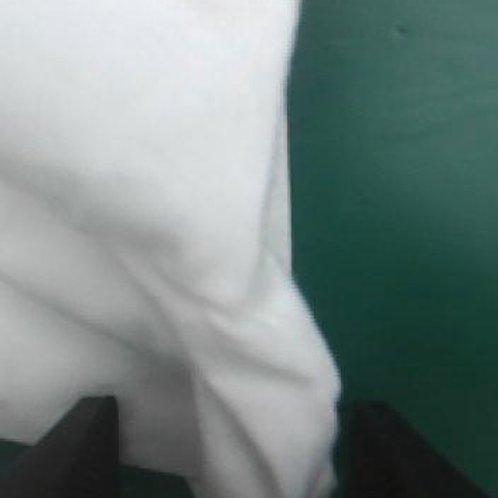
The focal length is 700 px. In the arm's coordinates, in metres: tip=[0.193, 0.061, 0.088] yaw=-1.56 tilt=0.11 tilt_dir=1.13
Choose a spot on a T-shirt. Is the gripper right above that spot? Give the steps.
T-shirt: pixel (262, 497)
Going straight down, the gripper lands at: (232, 449)
Error right in the picture ≈ 0.006 m
Error up in the picture ≈ -0.002 m
Picture right, in the arm's axes = (cos(yaw), sin(yaw)) = (cos(-1.56), sin(-1.56)) = (0.011, -1.000)
Picture up, in the arm's axes = (-sin(yaw), cos(yaw)) = (1.000, 0.011)
Move = error right × picture right + error up × picture up = 0.006 × (0.011, -1.000) + (-0.002) × (1.000, 0.011) = (-0.002, -0.006) m
New position = tip + move = (0.193, 0.061) + (-0.002, -0.006) = (0.191, 0.055) m
Distance to move = √((-0.002)² + (-0.006)²) = 0.006 m
Lined up (within 0.02 m)? 0.006 < 0.02, so yes
